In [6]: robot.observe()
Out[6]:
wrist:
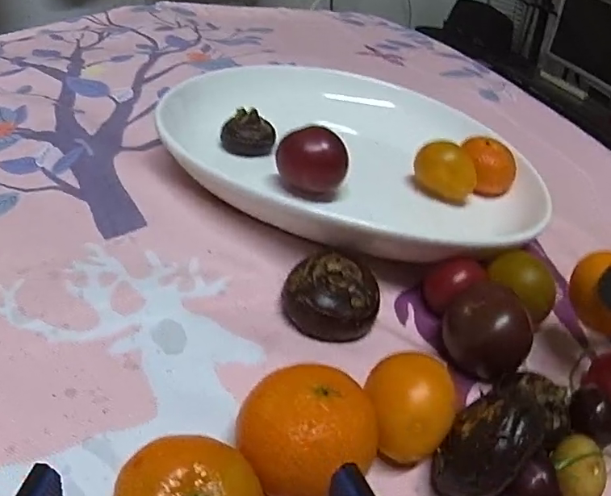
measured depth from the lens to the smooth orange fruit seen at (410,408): 6.0 inches.
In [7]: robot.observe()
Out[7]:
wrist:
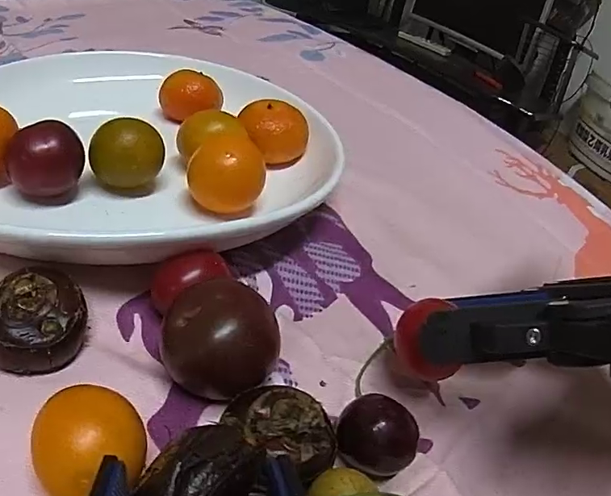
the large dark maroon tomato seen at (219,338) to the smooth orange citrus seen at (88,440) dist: 2.1 inches.
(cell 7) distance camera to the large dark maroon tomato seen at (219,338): 6.0 inches.
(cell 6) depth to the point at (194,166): 9.3 inches.
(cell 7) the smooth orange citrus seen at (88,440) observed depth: 4.4 inches.
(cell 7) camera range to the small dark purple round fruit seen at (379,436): 5.9 inches.
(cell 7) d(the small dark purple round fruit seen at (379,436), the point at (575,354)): 2.7 inches.
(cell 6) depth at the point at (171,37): 20.9 inches.
